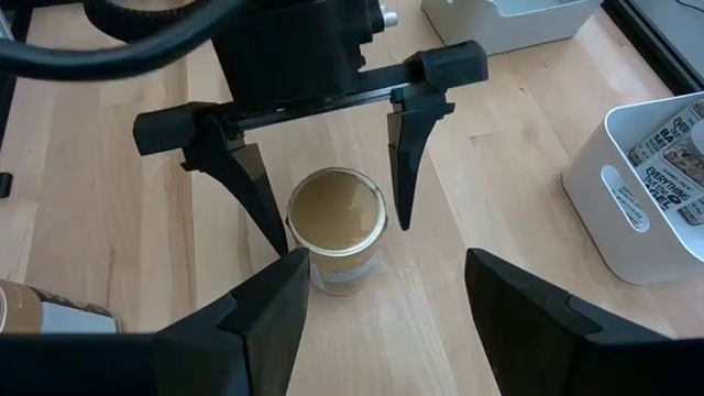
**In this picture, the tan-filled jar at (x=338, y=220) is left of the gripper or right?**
left

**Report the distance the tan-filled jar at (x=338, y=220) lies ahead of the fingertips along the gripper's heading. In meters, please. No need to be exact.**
0.10

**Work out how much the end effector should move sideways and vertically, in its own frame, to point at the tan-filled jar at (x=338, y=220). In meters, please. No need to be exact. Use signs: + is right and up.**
[-0.02, -0.03]

